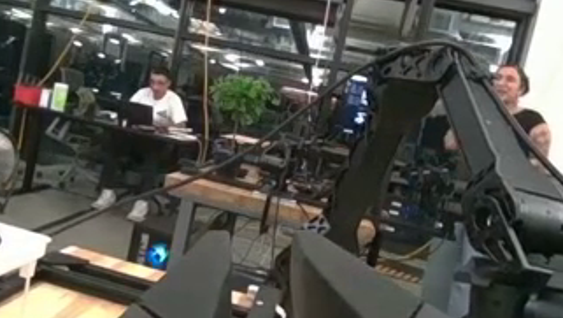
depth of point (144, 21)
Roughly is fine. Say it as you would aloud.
Fifteen feet.
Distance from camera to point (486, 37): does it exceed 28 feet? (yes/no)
No.
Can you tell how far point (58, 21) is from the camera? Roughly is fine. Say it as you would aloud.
Fifteen feet.
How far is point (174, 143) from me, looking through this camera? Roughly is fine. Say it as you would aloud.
Twelve feet.
